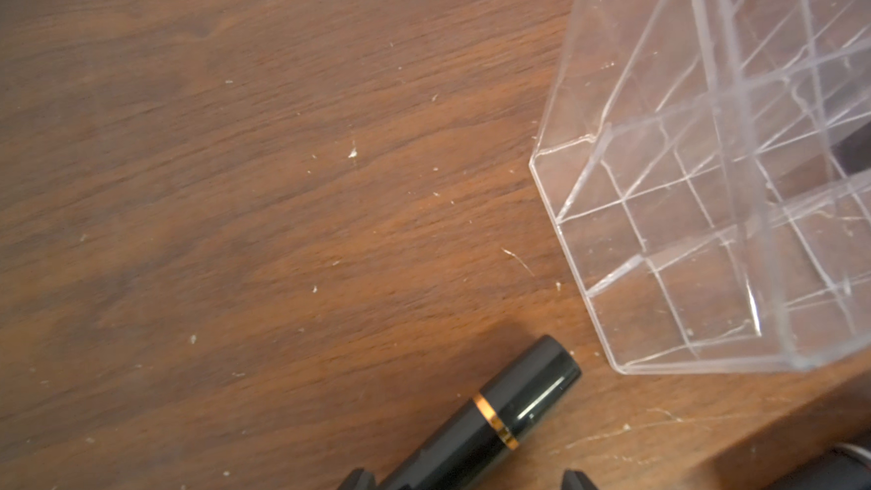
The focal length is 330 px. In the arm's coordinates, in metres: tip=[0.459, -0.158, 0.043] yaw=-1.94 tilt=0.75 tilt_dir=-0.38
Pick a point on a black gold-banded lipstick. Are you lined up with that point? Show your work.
Black gold-banded lipstick: at (487, 428)
Spot straight below the gripper: (464, 472)
Gap right in the image ~ 0.007 m
Gap up in the image ~ 0.011 m
Image right, in the arm's axes = (cos(yaw), sin(yaw)) = (cos(-1.94), sin(-1.94)) = (-0.361, -0.933)
Image up, in the arm's axes = (-sin(yaw), cos(yaw)) = (0.933, -0.361)
Move = gap right * image right + gap up * image up = 0.007 * (-0.361, -0.933) + 0.011 * (0.933, -0.361) = (0.008, -0.011) m
Target = tip + move = (0.459, -0.158) + (0.008, -0.011) = (0.467, -0.169) m
Length of the move = sqrt(0.008**2 + (-0.011)**2) = 0.014 m
Lined up (within 0.02 m)? 0.014 < 0.02, so yes
